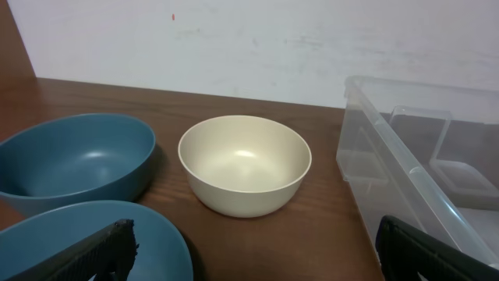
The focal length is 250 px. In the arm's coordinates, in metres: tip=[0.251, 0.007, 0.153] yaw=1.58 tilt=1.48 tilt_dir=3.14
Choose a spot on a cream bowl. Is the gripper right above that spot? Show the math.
Cream bowl: at (245, 156)
Going straight down, the gripper lands: below the picture
Error right in the picture: about 0.007 m
Error up in the picture: about 0.255 m
Picture right, in the arm's axes = (cos(yaw), sin(yaw)) = (cos(1.58), sin(1.58)) = (-0.009, 1.000)
Picture up, in the arm's axes = (-sin(yaw), cos(yaw)) = (-1.000, -0.009)
Move = error right * picture right + error up * picture up = 0.007 * (-0.009, 1.000) + 0.255 * (-1.000, -0.009) = (-0.255, 0.005) m
Target = tip + move = (0.251, 0.007) + (-0.255, 0.005) = (-0.004, 0.012) m
Length of the move = sqrt((-0.255)^2 + 0.005^2) = 0.255 m
Lined up (within 0.02 m)? 0.255 >= 0.02, so no
